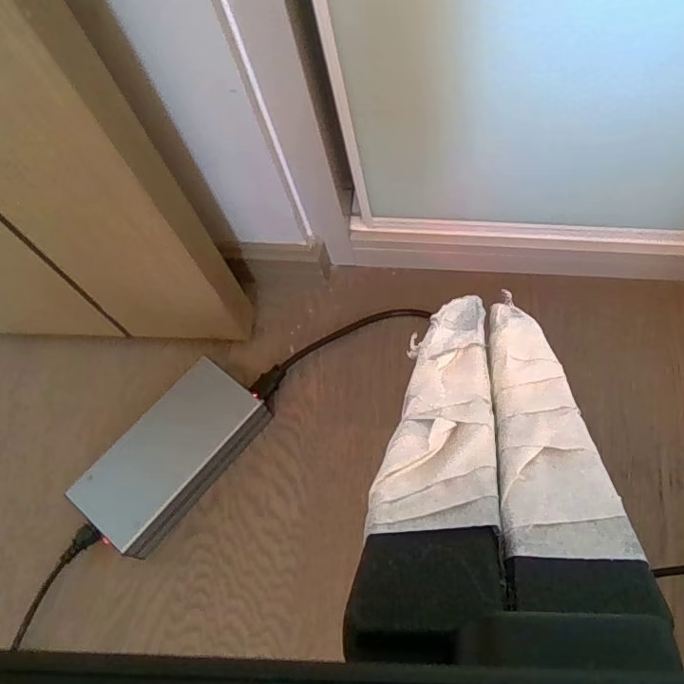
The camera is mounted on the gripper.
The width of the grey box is 0.110 m.
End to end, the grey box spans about 0.210 m.
